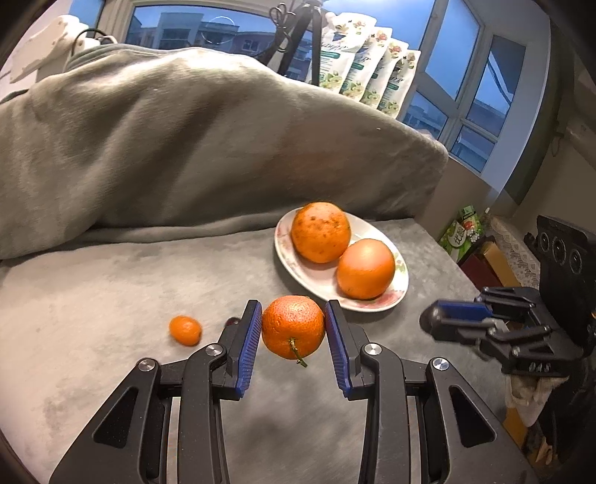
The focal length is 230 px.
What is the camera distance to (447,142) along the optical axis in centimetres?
150.8

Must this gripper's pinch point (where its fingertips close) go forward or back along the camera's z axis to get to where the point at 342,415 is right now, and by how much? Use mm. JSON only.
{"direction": "forward", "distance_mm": 19}

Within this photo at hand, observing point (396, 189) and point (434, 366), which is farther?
point (396, 189)

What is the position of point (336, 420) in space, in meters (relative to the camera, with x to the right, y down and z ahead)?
(0.035, 0.141, 0.145)

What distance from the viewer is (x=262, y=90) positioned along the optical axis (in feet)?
0.622

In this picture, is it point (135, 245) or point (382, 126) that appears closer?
point (135, 245)

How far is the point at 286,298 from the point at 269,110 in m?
0.187

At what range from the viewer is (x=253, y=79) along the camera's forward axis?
0.591 ft

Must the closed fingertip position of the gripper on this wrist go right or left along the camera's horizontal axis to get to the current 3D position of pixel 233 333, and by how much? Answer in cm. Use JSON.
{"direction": "left", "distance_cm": 2.6}

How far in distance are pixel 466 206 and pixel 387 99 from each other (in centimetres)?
52.2

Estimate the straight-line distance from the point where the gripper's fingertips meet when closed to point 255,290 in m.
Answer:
0.105

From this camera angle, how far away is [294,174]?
276mm

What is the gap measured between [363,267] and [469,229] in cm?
68.4

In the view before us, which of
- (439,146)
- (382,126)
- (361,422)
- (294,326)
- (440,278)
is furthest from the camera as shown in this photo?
(439,146)

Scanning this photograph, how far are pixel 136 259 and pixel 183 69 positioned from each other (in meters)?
0.199

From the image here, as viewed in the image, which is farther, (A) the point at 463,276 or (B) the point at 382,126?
(A) the point at 463,276

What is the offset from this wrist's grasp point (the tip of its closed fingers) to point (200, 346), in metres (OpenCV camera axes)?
(-0.077, 0.047, 0.036)

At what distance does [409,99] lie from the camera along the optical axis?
3.607ft

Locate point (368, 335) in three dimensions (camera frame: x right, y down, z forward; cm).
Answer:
(7.9, 9.3, 22.1)

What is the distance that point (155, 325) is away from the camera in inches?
6.47

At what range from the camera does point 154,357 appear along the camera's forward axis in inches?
5.66

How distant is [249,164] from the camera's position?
0.771 feet

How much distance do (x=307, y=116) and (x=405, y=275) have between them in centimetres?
22.7

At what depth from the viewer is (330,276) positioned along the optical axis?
10.72 inches

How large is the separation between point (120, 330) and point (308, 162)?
27.5cm

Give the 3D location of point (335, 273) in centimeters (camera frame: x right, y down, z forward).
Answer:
(5.2, 3.2, 27.6)

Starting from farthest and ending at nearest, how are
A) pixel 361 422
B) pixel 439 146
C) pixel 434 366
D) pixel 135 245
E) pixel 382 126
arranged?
pixel 439 146
pixel 382 126
pixel 135 245
pixel 361 422
pixel 434 366
